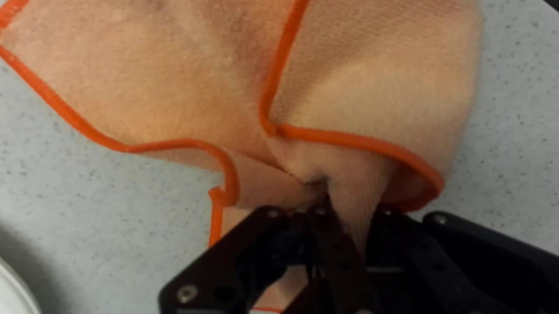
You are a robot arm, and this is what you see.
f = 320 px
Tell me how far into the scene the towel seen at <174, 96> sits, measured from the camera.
14.1 cm
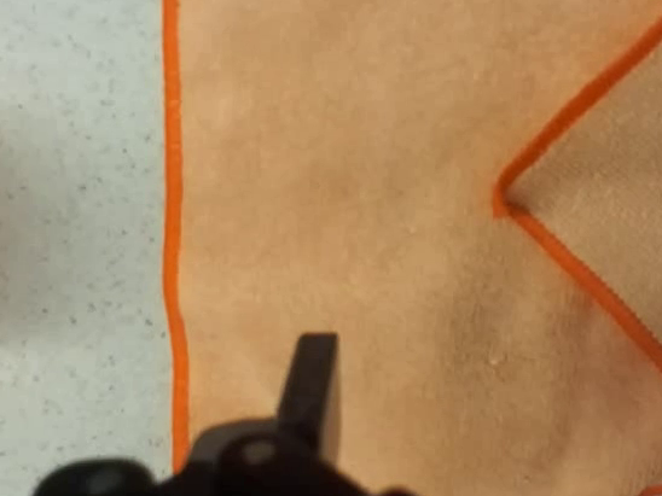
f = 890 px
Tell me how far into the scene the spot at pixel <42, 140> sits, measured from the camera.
28.2 cm
